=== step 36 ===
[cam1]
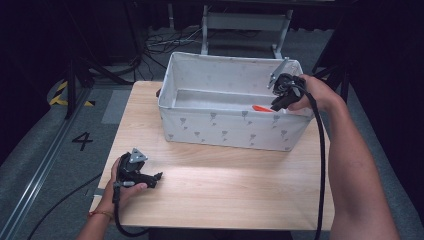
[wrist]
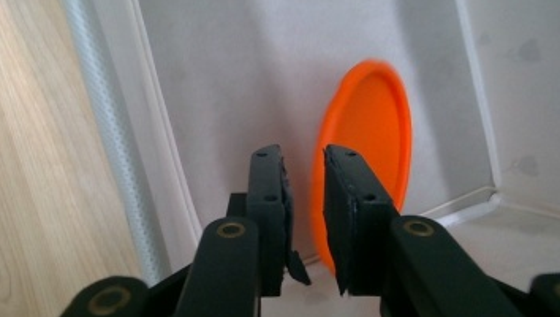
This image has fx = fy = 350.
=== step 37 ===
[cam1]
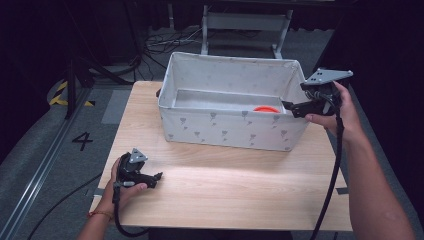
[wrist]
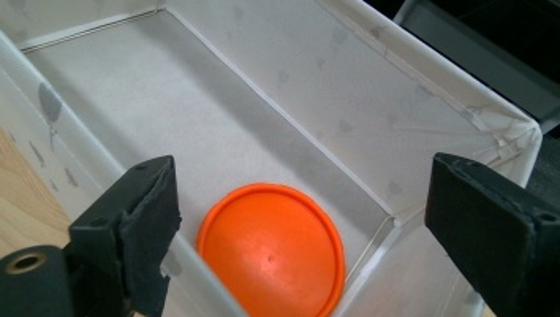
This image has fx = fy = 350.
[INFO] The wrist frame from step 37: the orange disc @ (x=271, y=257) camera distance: 33.5 cm.
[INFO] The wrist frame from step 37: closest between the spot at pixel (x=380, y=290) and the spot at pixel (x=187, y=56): The spot at pixel (x=380, y=290).
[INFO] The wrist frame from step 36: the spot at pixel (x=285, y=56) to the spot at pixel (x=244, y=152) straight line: 8.4 cm.
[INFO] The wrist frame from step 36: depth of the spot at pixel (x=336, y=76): 28.3 cm.
